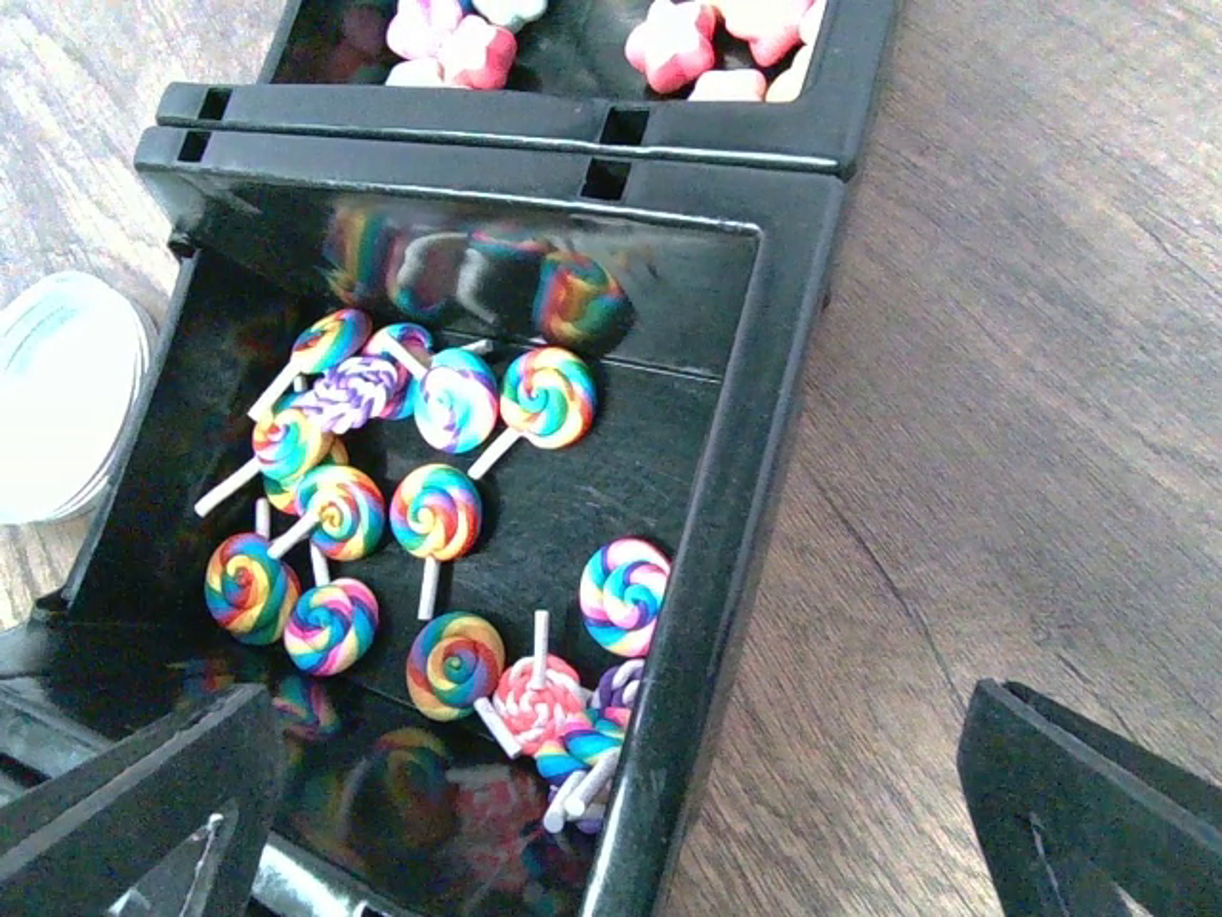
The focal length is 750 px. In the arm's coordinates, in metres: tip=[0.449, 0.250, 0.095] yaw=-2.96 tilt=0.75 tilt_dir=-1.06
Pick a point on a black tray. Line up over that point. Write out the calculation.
Black tray: at (764, 383)
Where the gripper would land: (619, 727)
Error right in the image ≈ 0.020 m
Error up in the image ≈ 0.043 m
Image right, in the arm's axes = (cos(yaw), sin(yaw)) = (cos(-2.96), sin(-2.96)) = (-0.984, -0.181)
Image up, in the arm's axes = (-sin(yaw), cos(yaw)) = (0.181, -0.984)
Move = error right · image right + error up · image up = 0.020 · (-0.984, -0.181) + 0.043 · (0.181, -0.984) = (-0.012, -0.046) m
Goal = tip + move = (0.449, 0.250) + (-0.012, -0.046) = (0.437, 0.204) m
Distance to move = √((-0.012)² + (-0.046)²) = 0.048 m
Already lined up (within 0.02 m)? 0.048 ≥ 0.02, so no
